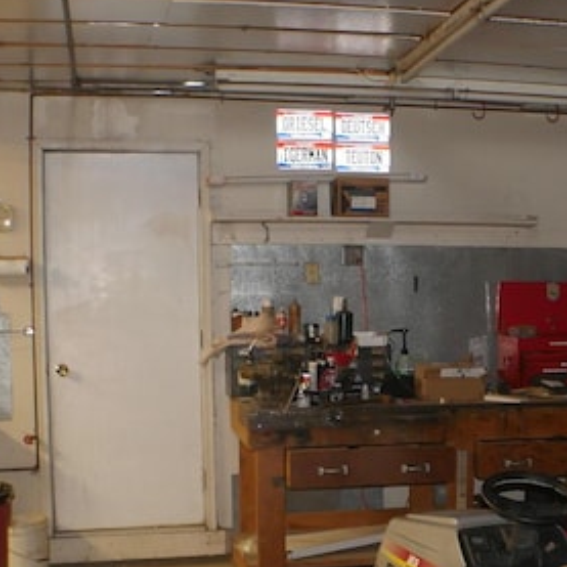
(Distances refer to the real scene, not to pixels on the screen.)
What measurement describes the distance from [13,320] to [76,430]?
69 cm

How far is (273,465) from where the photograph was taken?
15.8 ft

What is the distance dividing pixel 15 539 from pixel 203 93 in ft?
8.35

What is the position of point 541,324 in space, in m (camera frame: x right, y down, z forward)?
(1.54, 0.24, 6.02)

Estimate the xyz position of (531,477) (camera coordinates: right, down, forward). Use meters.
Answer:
(0.76, 0.59, 3.04)

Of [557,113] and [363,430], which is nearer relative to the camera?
[363,430]

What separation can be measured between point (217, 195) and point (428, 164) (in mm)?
1234

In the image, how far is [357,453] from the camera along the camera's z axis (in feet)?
16.0

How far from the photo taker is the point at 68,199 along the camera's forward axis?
5998mm

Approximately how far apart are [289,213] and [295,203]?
0.23 feet

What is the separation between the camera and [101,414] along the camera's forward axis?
5932 mm

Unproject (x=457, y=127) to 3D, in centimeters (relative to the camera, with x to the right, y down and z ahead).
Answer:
(103, -91, 614)

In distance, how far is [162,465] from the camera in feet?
19.5

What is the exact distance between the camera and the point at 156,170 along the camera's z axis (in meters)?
6.04

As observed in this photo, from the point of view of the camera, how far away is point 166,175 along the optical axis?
604 cm

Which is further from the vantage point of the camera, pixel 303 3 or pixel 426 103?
pixel 426 103

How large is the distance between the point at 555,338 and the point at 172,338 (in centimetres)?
223

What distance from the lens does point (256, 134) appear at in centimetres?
603

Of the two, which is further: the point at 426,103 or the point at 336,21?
the point at 426,103

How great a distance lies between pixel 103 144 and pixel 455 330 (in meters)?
2.22

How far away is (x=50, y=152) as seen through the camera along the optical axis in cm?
599
